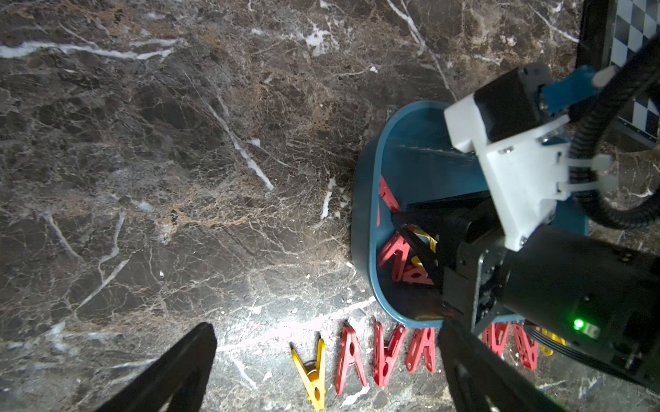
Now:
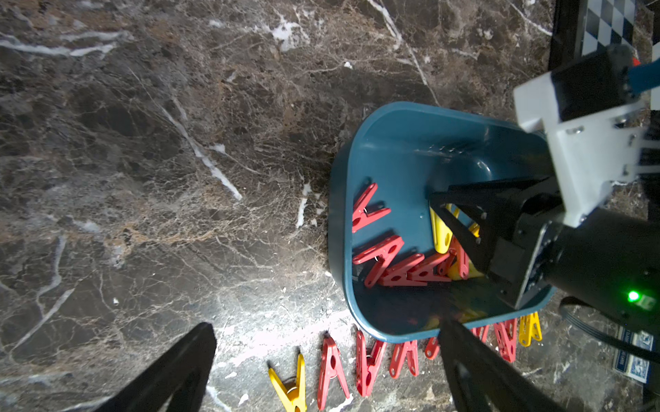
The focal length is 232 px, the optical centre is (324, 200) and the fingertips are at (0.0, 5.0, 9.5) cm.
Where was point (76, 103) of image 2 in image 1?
[139, 99]
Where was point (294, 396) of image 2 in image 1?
[314, 378]
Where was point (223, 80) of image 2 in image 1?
[261, 82]
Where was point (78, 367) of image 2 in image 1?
[128, 330]
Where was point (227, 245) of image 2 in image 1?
[258, 231]
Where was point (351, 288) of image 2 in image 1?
[375, 272]
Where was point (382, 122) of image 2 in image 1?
[403, 122]
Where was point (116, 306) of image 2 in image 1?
[161, 278]
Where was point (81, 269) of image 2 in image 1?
[135, 243]
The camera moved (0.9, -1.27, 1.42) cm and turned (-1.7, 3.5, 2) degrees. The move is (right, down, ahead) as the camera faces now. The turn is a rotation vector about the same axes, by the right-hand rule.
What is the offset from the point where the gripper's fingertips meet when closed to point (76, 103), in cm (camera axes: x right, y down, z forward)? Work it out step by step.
Same point in image 1: (139, 99)
Lens distortion: small
Corrected for the turn = (139, 99) rotated by (1.7, -3.5, -2) degrees = (108, 92)
Disparity in x = 108 − 76 = 32 px
Pixels from centre = 108 − 324 = -216 px
Depth = (focal length × move right − pixels from centre × move ahead) ÷ disparity = (232 × 0.9 − (-216) × 1.42) ÷ 32 = (208.8 − (-306.72)) ÷ 32 = 515.52 ÷ 32 = 16.1 cm
Right of the camera ≈ -17.3 cm
Down from the camera ≈ -6.3 cm
From the fingertips = (right, down, depth) − fingertips = (-17.3, -6.3, 16.1) − (0.0, 5.0, 9.5) = (-17.3, -11.3, 6.6) cm
If I closed now, would that point be between the fingertips? no
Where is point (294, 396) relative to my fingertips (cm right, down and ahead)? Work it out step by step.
Same point in image 1: (314, 378)
Lens distortion: small
Corrected for the turn = (314, 378) rotated by (1.7, -3.5, -2) degrees = (306, 368)
Disparity in y = 368 − 396 = -28 px
Pixels from centre = 368 − 200 = 168 px
Depth = (focal length × move down − pixels from centre × move ahead) ÷ disparity = (232 × (-1.27) − 168 × 1.42) ÷ (-28) = (-294.64 − 238.56) ÷ (-28) = -533.2 ÷ (-28) = 19.0 cm
Right of the camera ≈ -2.4 cm
Down from the camera ≈ 15.1 cm
From the fingertips = (right, down, depth) − fingertips = (-2.4, 15.1, 19.0) − (0.0, 5.0, 9.5) = (-2.4, 10.1, 9.5) cm
If I closed now, would that point be between the fingertips? no
